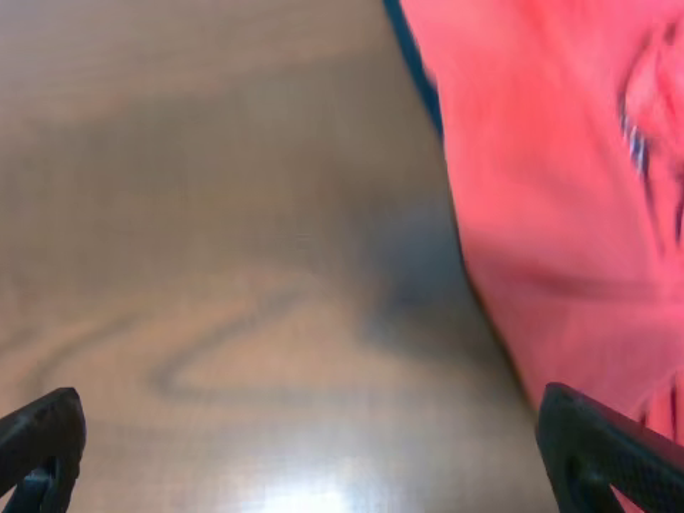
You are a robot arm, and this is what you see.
Using depth, how far is the surface at (349, 295) from the surface at (215, 354)? I need it in centimetres.
9.2
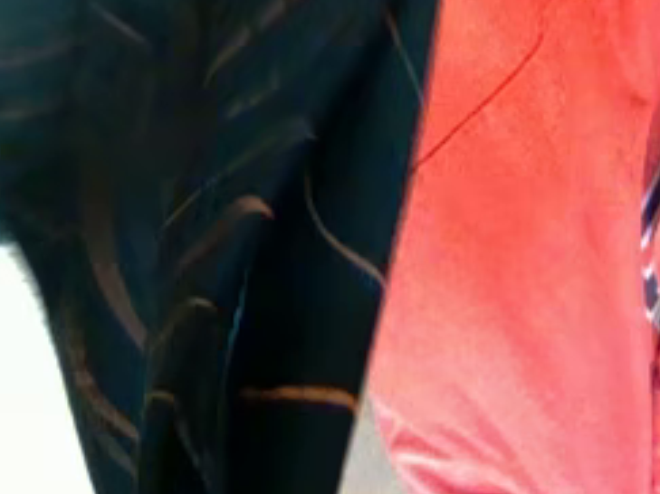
Using depth, how far is the surface at (636, 283) from the surface at (517, 69)? I need it in centimetres.
7.6
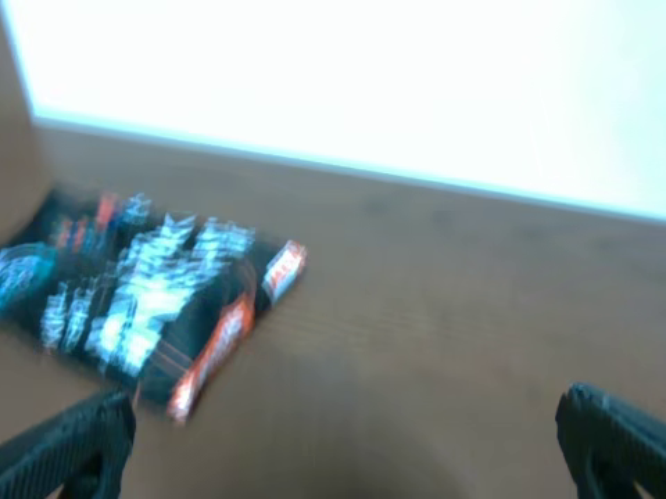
Using depth, how far is the surface at (496, 345) from the surface at (231, 337)? I need it in centimetres.
22.2
